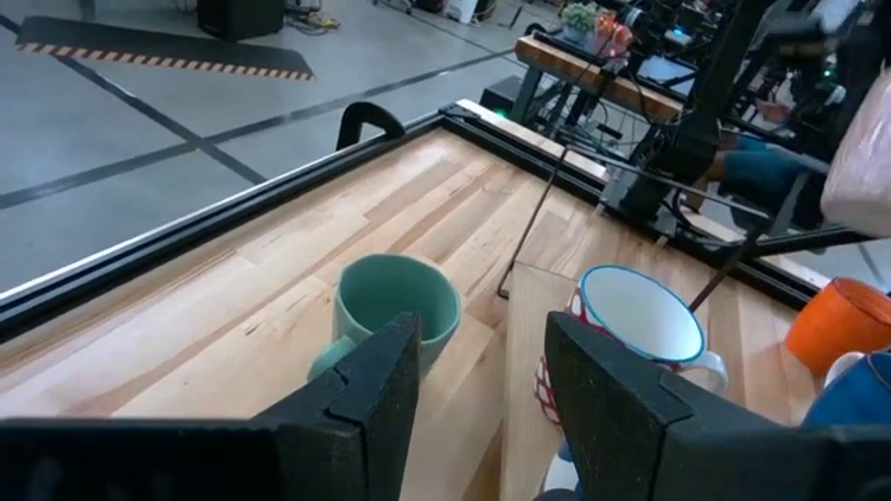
(1) Suppose the gripper picks items starting from the bottom of the frame and working up. Which of the teal-green mug at pixel (387, 285) or the handle at pixel (710, 361) does it pick second?
Solution: The teal-green mug.
(2) Would pulling the red-patterned mug at pixel (623, 304) toward the teal-green mug at pixel (387, 285) mean dragging it to the right in the image?
Solution: No.
(3) As the camera sees it, on which side, right or left, is the teal-green mug at pixel (387, 285) free to be touched without a sideways swipe also catching the red-patterned mug at pixel (623, 304)?
Solution: Left.
(4) If a level laser beam moves upward across the image from its bottom, which of the handle at pixel (710, 361) or the teal-green mug at pixel (387, 285) does it cross first?
Solution: The handle.
